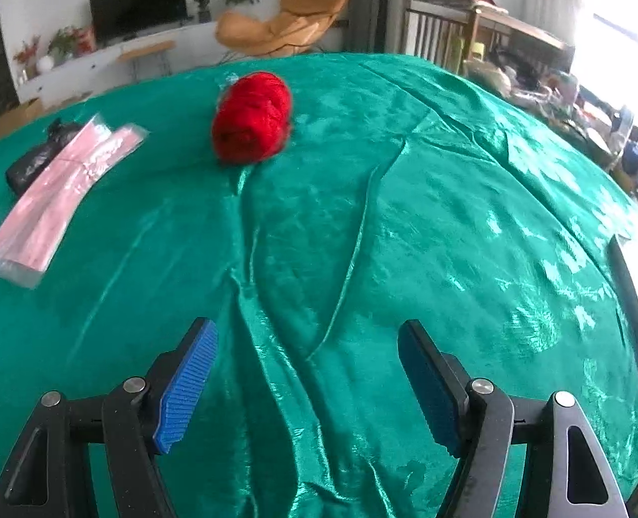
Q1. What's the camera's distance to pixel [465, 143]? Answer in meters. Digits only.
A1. 0.258

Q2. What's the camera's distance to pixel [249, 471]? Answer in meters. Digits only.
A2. 0.094

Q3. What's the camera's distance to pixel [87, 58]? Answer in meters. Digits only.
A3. 1.594

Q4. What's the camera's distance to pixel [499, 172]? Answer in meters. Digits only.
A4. 0.231

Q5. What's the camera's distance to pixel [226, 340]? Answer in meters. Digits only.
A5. 0.132

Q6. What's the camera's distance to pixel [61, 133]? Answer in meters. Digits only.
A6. 0.225

